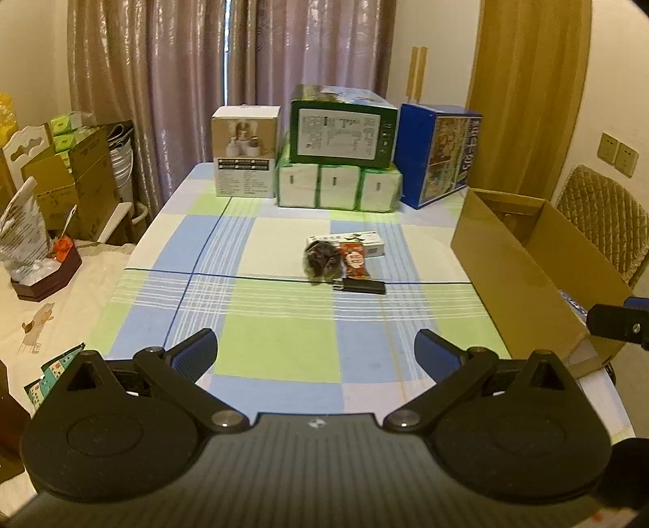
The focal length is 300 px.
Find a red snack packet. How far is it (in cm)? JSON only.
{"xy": [352, 252], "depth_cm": 47.5}
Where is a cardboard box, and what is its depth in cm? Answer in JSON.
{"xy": [519, 252], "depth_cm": 34.1}
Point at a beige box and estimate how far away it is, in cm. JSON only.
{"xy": [244, 133], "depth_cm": 55.0}
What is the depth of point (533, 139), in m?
0.76
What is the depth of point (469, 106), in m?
0.70
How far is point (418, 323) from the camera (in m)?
0.40
